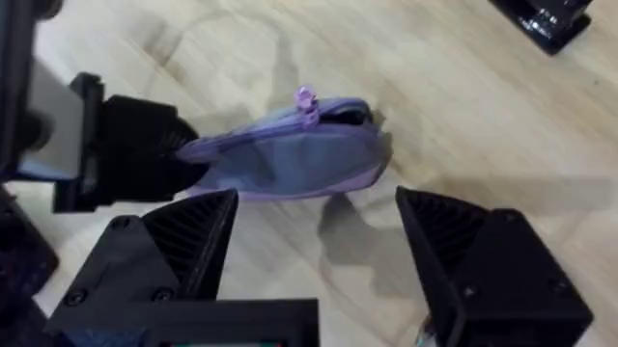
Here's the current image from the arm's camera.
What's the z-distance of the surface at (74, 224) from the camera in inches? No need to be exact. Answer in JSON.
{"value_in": 19}
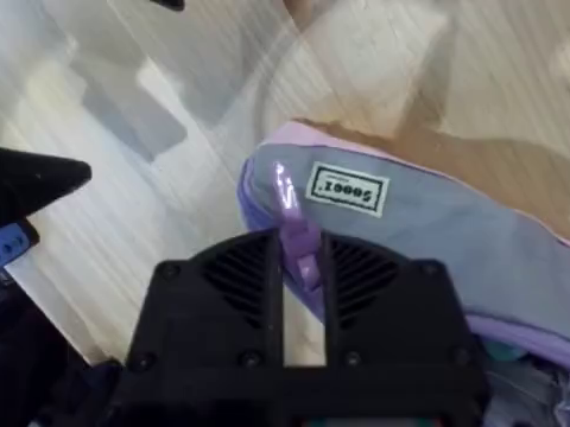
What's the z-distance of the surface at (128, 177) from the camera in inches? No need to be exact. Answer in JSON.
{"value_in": 13}
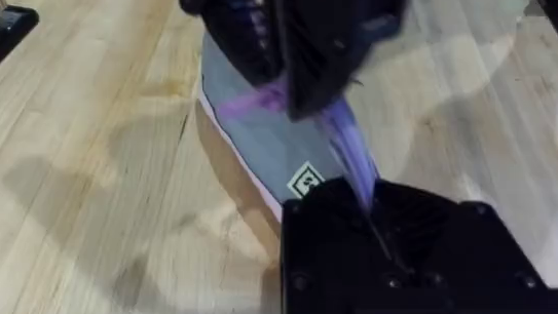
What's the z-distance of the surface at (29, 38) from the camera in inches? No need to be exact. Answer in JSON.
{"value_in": 14}
